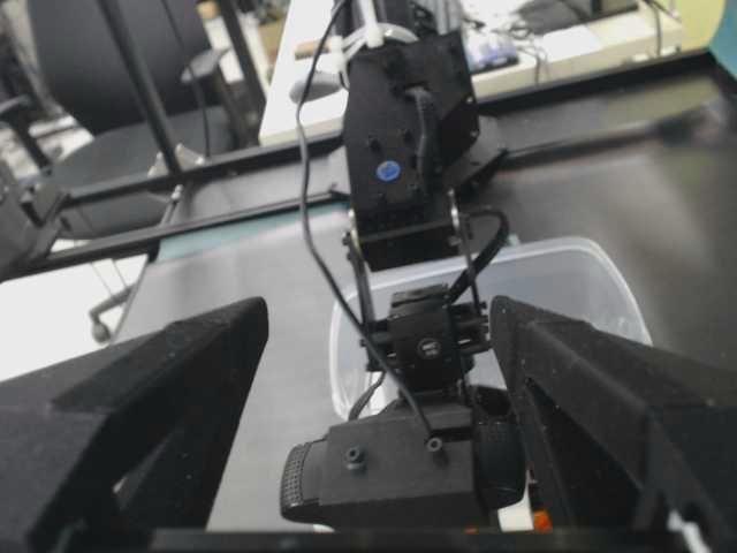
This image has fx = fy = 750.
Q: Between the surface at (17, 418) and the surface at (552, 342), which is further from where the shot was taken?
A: The surface at (552, 342)
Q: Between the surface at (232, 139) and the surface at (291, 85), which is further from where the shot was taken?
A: The surface at (232, 139)
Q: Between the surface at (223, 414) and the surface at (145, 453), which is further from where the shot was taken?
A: The surface at (223, 414)
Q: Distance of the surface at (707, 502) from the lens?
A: 7.8 centimeters
